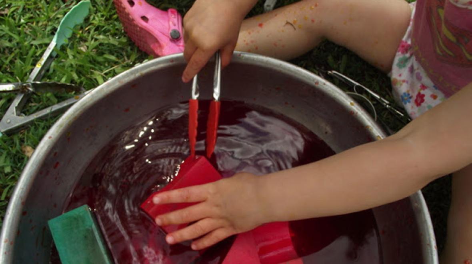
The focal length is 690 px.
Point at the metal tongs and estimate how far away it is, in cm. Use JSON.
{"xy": [212, 110], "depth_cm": 81.7}
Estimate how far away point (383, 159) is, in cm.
71.1
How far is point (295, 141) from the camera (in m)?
0.919
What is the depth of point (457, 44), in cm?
84.3
